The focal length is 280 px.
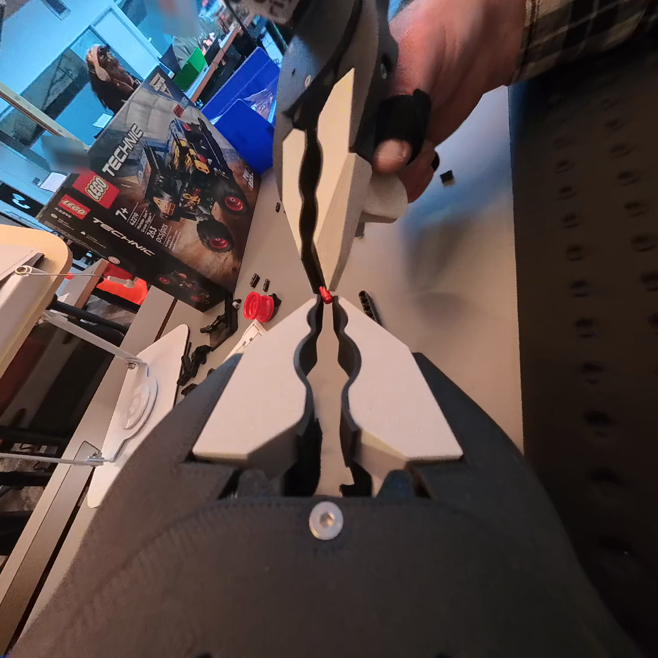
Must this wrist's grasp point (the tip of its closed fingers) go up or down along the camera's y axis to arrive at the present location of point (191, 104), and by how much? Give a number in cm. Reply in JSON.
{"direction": "up", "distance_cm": 31.2}

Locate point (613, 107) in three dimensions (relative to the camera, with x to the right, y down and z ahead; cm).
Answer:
(16.9, -13.2, 16.4)

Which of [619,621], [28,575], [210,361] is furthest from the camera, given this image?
[28,575]

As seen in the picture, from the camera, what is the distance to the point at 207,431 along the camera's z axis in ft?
0.226

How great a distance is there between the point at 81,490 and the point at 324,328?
439 millimetres

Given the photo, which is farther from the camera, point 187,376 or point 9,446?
point 9,446

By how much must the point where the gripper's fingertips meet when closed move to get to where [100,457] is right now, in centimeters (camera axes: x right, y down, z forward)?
(-29.4, 18.0, 20.3)

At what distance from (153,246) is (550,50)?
1.206 ft

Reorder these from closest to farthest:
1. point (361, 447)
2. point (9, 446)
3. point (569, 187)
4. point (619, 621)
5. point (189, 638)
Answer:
point (189, 638), point (361, 447), point (619, 621), point (569, 187), point (9, 446)

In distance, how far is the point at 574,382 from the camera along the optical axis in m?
0.123

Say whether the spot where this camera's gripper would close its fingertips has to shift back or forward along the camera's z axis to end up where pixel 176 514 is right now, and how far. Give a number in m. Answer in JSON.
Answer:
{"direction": "back", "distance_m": 0.098}

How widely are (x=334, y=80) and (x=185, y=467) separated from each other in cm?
17.7

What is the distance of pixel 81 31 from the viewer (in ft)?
15.726

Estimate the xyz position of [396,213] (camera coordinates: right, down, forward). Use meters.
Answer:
(0.040, -0.068, 0.162)

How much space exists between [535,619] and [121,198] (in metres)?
0.388

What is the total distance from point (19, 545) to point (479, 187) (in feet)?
2.573

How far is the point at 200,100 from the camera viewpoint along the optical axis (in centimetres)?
201.3

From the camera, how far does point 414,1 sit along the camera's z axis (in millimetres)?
153

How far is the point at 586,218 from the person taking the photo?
147mm

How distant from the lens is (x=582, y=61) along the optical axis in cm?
19.0

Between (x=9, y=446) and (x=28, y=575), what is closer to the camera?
(x=28, y=575)

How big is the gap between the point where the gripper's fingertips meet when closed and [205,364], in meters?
0.255

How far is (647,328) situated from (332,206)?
0.146m

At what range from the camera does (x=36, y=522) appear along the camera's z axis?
0.434 metres

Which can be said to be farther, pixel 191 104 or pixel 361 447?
pixel 191 104

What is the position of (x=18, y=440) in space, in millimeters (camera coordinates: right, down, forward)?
(-1172, 421, 1042)

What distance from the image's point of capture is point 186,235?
1.110 ft
